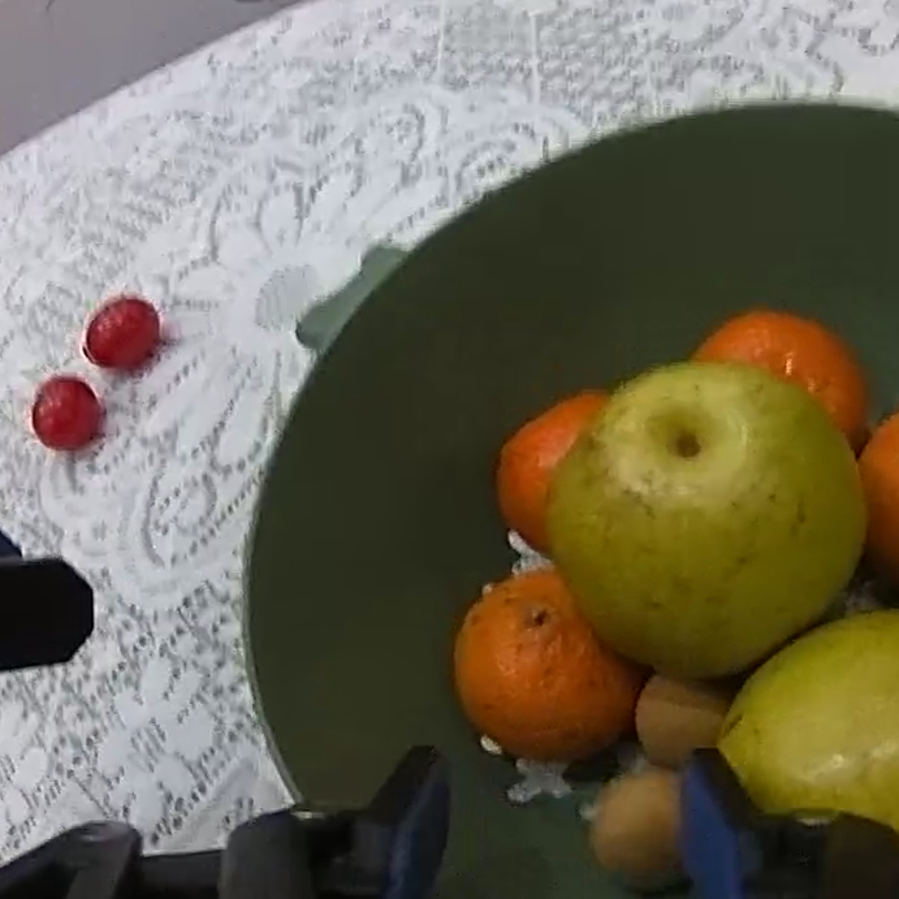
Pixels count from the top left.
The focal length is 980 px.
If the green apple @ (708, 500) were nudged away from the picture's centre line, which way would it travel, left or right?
right
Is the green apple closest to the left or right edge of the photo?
right
